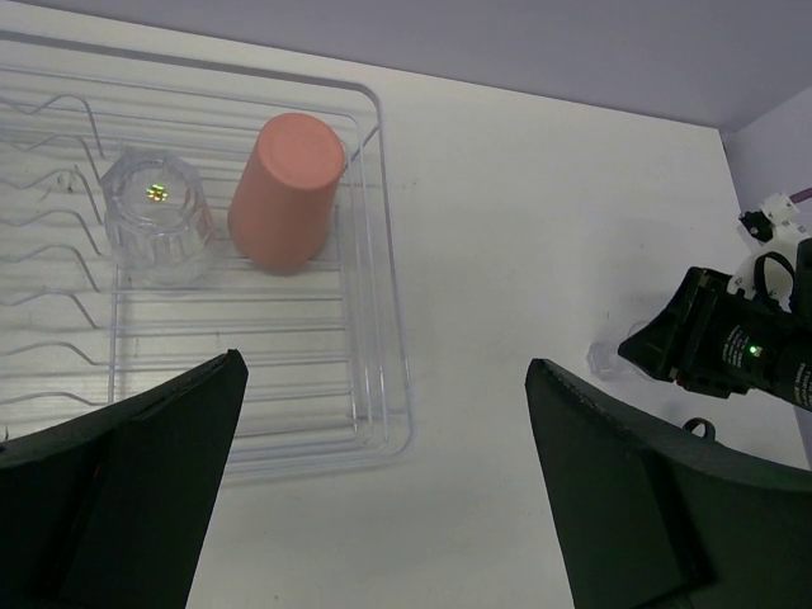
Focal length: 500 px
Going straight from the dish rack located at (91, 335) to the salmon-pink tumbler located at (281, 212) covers 0.194 metres.
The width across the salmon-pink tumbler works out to 0.070 metres.
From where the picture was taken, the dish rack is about 0.403 metres away.
